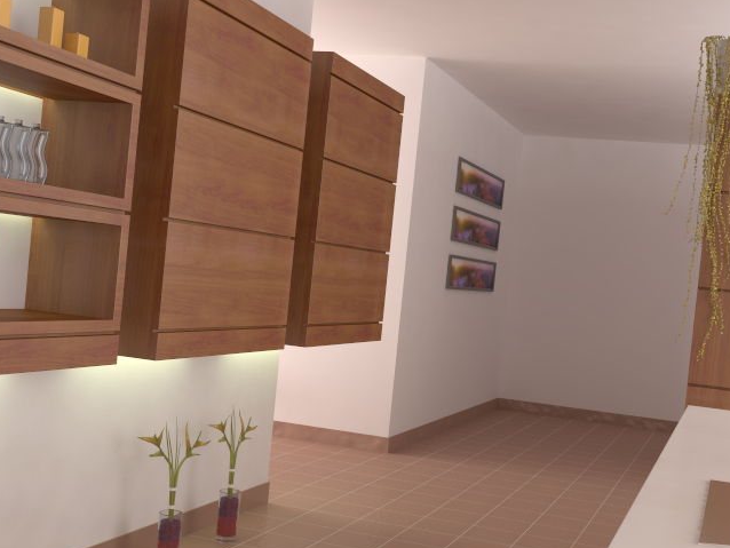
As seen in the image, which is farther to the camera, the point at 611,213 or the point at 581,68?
the point at 611,213

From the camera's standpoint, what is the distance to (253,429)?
4.20 metres

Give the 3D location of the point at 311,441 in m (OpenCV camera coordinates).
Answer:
(-0.34, 1.08, 6.55)

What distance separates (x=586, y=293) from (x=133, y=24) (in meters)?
6.62

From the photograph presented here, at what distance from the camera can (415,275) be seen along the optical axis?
6.59 meters

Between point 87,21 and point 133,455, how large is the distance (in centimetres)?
157

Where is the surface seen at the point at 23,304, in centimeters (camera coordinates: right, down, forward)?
(-98, 9, 299)

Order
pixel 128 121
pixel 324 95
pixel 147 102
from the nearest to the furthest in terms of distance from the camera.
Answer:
pixel 128 121 → pixel 147 102 → pixel 324 95

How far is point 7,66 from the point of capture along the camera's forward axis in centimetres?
249

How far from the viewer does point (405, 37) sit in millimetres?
5901

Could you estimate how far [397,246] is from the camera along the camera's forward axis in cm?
640

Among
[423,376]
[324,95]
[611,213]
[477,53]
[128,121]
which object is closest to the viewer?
[128,121]

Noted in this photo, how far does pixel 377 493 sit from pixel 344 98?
2.07 m

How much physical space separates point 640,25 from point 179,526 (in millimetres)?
3291

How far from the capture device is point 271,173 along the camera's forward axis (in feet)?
12.2

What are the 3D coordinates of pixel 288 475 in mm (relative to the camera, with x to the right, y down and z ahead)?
(-406, 1081, 5449)

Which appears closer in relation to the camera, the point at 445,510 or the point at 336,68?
the point at 336,68

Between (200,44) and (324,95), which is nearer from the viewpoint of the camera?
(200,44)

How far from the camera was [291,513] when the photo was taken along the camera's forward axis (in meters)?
4.63

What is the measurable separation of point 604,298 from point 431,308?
2.50 metres

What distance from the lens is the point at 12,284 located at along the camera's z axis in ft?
9.66

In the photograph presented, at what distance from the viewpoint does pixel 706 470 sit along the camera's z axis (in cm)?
202

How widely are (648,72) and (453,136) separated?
1.51m
